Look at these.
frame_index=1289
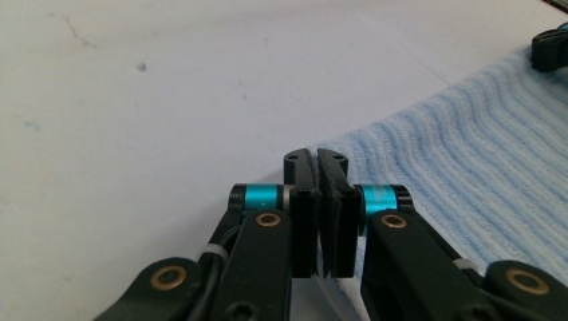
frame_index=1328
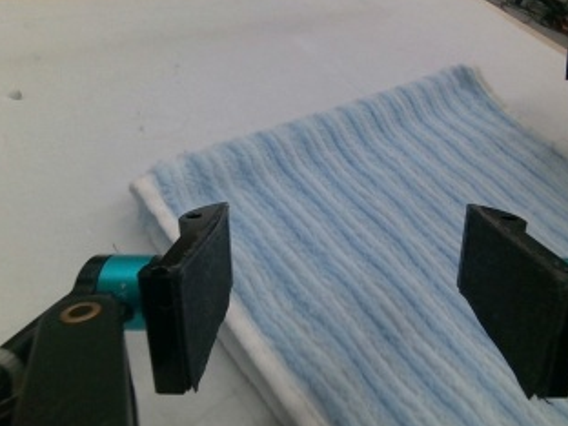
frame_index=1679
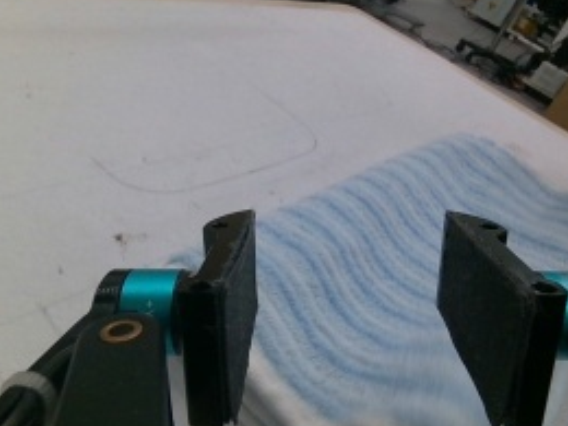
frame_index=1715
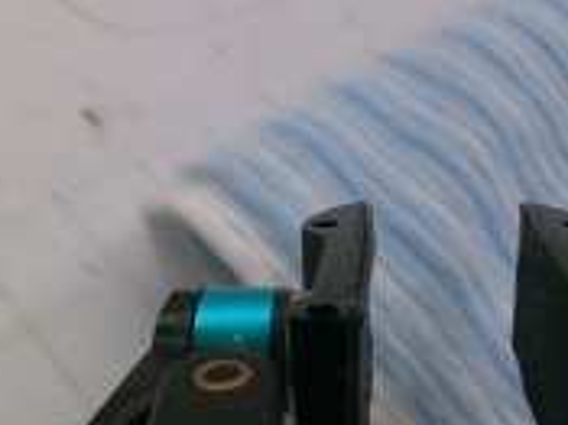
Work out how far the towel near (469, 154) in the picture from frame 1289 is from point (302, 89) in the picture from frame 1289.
4.2 inches
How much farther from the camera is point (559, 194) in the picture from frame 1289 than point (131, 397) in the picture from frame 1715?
3.5 inches
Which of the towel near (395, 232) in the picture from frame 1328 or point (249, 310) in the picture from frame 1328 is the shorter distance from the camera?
point (249, 310) in the picture from frame 1328
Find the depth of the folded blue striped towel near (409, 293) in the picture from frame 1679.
8.3 inches
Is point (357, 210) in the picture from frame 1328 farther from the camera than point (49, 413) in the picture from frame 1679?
yes
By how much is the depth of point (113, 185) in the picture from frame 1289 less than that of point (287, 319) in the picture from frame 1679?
2.5 inches
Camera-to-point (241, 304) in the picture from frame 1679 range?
3.4 inches
